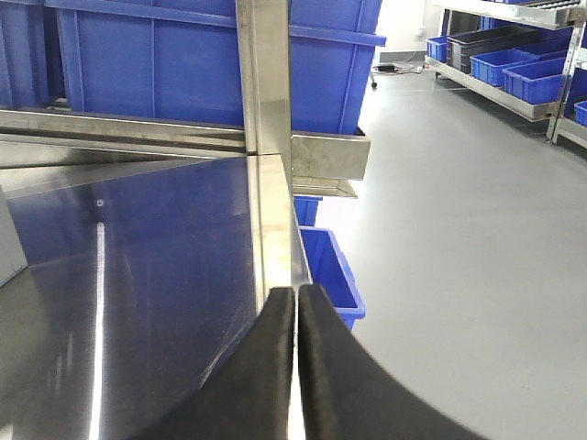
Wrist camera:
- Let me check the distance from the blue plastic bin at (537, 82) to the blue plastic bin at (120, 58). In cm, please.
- 287.1 centimetres
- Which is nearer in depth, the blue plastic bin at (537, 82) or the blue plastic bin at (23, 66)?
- The blue plastic bin at (23, 66)
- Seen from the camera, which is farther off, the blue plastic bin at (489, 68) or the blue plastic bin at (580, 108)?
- The blue plastic bin at (489, 68)
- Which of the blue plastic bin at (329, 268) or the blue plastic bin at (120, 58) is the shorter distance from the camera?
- The blue plastic bin at (120, 58)
